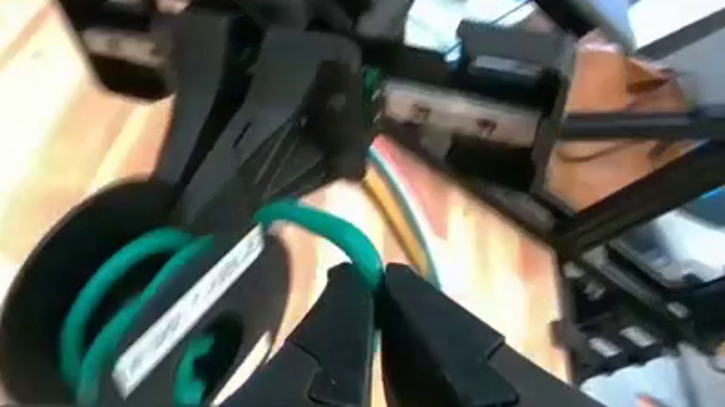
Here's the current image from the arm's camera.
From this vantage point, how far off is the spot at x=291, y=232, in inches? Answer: Approximately 17.0 inches
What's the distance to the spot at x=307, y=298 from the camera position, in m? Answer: Approximately 0.416 metres
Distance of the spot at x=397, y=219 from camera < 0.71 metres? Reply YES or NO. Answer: YES
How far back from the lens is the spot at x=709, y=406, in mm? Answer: Approximately 2553 millimetres
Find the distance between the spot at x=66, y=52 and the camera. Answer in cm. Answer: Approximately 38.0 centimetres
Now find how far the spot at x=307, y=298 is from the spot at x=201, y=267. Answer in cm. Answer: Approximately 29.5 centimetres
